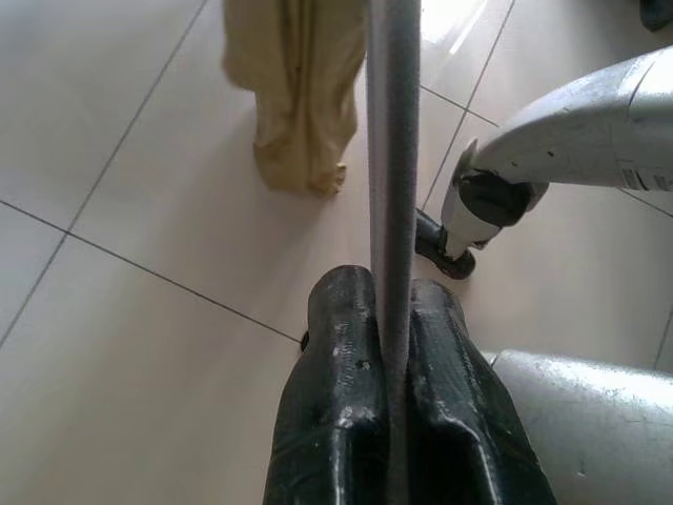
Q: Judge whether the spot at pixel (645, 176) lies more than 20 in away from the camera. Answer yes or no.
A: No.
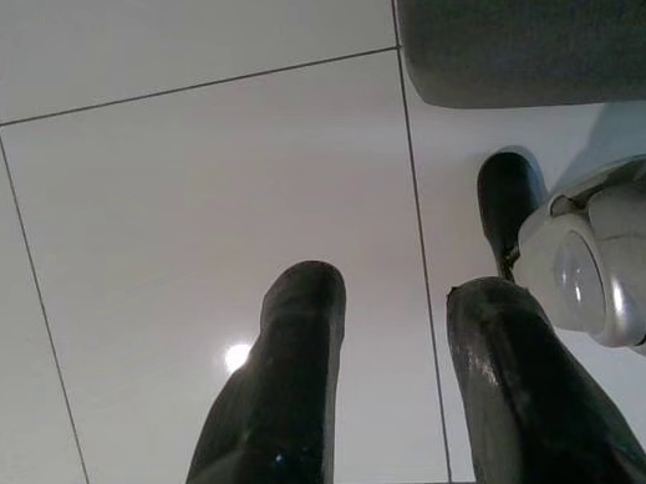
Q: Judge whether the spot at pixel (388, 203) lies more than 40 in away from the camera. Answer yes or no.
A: No.
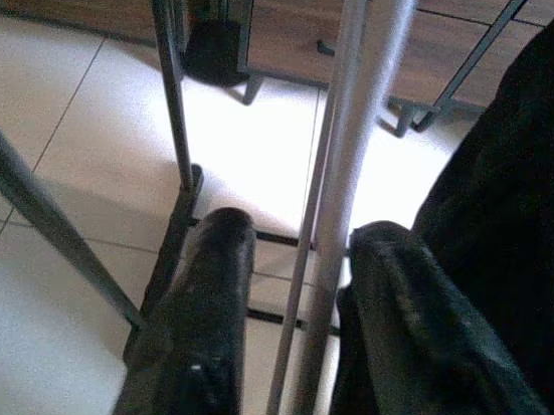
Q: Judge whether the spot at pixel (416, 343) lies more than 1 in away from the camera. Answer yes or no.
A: Yes.
